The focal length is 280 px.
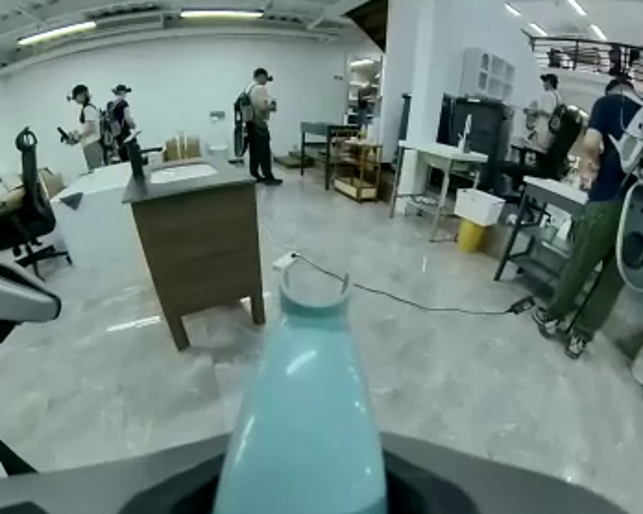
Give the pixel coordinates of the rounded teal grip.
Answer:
(291, 450)

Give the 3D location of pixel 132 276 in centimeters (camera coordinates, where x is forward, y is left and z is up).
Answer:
(174.1, 133.9, -11.5)

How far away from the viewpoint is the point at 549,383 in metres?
1.07

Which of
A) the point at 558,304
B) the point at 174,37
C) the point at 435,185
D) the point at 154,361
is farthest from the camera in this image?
the point at 174,37

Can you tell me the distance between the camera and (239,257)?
1163 millimetres

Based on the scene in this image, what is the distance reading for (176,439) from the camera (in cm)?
81.7

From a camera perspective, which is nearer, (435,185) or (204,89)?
(435,185)

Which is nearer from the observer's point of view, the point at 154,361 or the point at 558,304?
the point at 154,361

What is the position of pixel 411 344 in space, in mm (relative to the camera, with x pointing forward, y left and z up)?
(1309, -447, -429)

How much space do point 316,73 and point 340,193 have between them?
2969 millimetres

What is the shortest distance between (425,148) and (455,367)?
1898 mm

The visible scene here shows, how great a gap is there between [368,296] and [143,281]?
4.877 feet

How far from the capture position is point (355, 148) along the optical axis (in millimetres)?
3719

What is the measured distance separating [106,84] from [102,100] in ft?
0.87

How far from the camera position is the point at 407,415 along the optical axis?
0.97 m

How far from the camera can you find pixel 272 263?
1.95 meters

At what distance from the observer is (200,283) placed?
1.11 metres

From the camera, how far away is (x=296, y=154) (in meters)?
5.05
